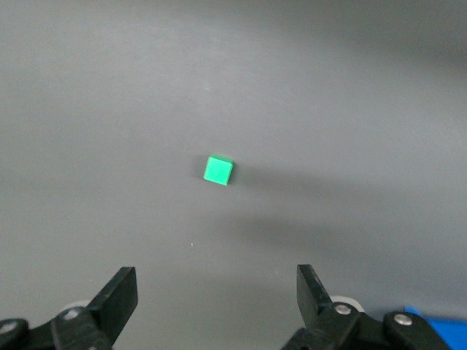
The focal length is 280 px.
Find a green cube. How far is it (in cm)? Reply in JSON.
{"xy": [220, 167], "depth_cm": 44.5}
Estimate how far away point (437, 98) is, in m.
0.427
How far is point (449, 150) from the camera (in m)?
0.445
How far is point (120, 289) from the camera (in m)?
0.130
